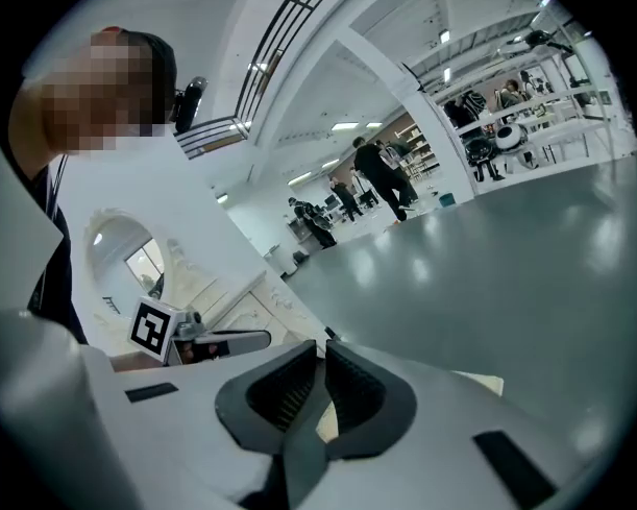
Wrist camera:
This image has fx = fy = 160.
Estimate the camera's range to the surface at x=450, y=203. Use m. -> 1.74 m.
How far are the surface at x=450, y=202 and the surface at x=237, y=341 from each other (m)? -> 2.60 m.
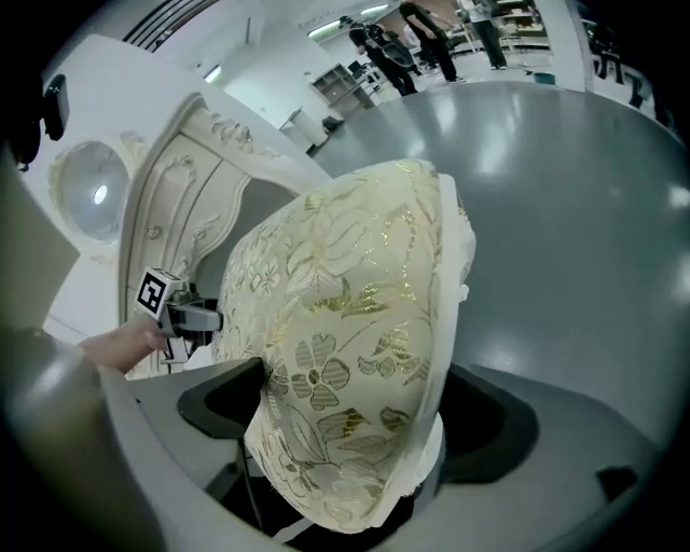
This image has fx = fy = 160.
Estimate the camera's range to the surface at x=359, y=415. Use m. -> 0.07 m.
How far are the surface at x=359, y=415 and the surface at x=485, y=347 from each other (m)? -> 0.38 m.
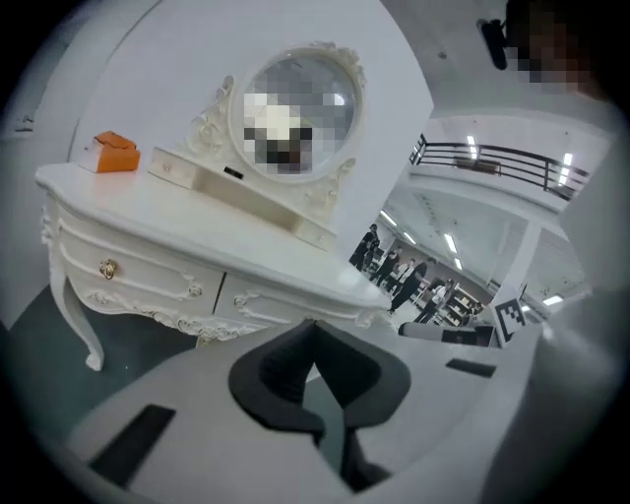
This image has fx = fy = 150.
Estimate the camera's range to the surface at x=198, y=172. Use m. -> 0.35 m.
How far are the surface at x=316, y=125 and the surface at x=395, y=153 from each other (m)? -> 0.47 m.
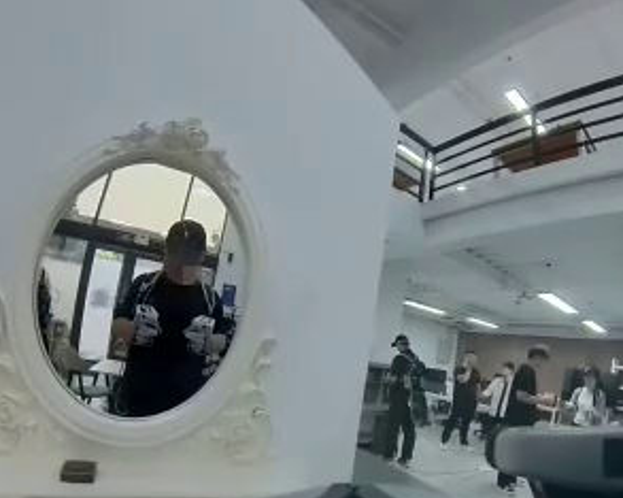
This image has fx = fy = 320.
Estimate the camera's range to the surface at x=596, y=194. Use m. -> 1.95 m.
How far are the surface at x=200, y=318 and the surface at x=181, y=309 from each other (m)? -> 0.05 m.
